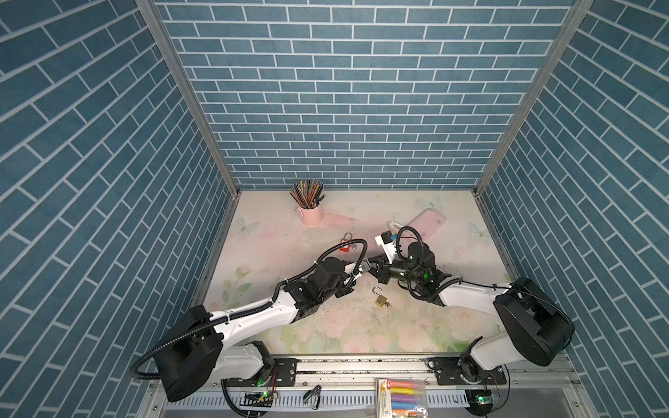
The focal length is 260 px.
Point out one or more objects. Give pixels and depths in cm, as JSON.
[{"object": "pink pencil cup", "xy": [313, 217], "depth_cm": 106.7}, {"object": "black metal clip", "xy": [316, 391], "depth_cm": 70.8}, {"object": "large brass padlock", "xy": [380, 300], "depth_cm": 88.2}, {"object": "coloured pencils bundle", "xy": [308, 193], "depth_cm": 105.4}]
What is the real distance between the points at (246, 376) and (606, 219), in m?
0.980
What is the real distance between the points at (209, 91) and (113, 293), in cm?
69.2
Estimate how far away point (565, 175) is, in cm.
78.0
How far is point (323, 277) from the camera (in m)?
0.605
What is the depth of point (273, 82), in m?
0.886
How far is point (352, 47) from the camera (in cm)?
79.8
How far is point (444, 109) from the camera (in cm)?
96.1
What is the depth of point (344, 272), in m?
0.639
